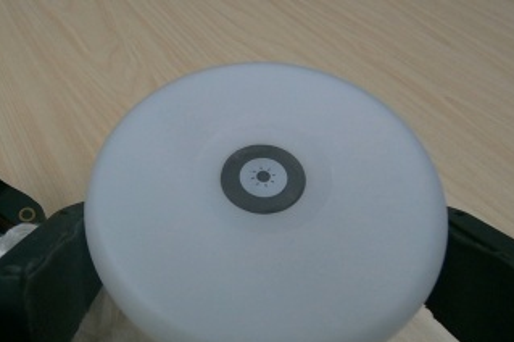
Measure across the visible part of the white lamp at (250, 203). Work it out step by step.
Physical size ≈ 7.8 cm
Endpoints: (146, 99), (386, 340)
Apparent size = √((386 − 146)² + (340 − 99)²) = 340 px
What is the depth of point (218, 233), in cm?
7.3
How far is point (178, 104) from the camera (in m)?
0.092
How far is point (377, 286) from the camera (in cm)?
6.6
